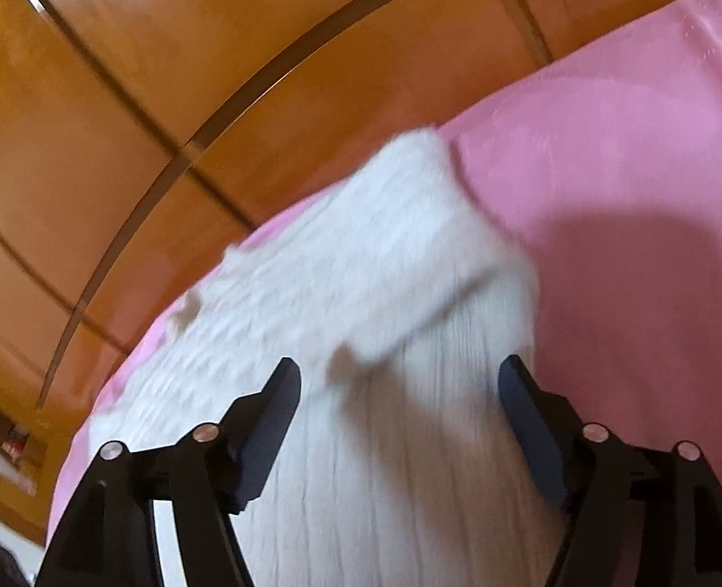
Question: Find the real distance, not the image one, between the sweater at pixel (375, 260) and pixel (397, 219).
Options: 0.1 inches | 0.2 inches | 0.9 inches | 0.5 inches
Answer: 0.9 inches

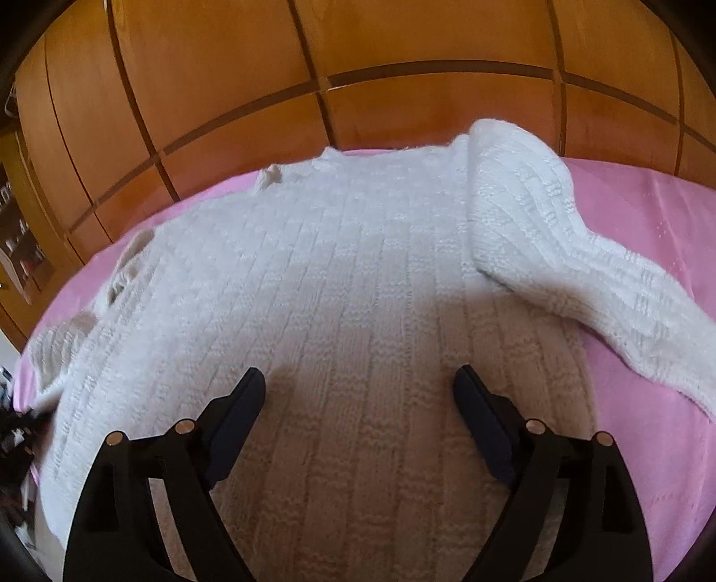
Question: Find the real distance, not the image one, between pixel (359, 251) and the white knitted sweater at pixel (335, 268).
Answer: 0.8 inches

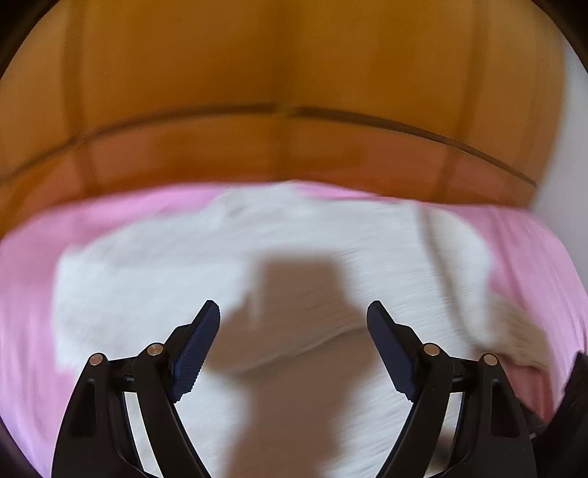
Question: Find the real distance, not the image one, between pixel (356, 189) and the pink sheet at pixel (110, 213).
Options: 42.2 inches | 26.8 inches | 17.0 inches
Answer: 17.0 inches

